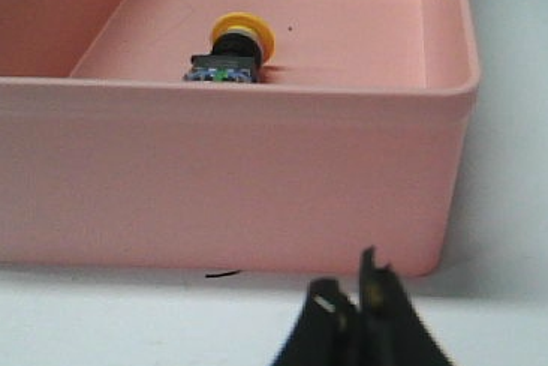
<question>how much to nudge the hand left or right for the pink bin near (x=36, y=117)
Measure in mm. No need to be exact.</question>
<answer>Left by 115 mm.</answer>
<question>In the approach direction, what's the distance between the fingertips and the pink bin (mm)? No need to be exact.</question>
<answer>155 mm.</answer>
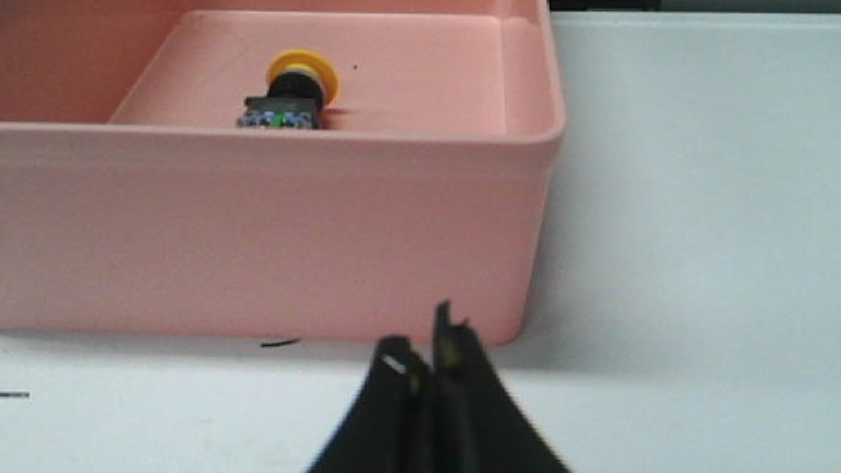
<question>how much to nudge the hand left or right for the pink bin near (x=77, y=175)
Measure in mm. No need to be exact.</question>
<answer>Left by 115 mm.</answer>
<question>In the approach direction, what's the distance between the fingertips and the pink bin (mm)? No need to be exact.</question>
<answer>155 mm.</answer>
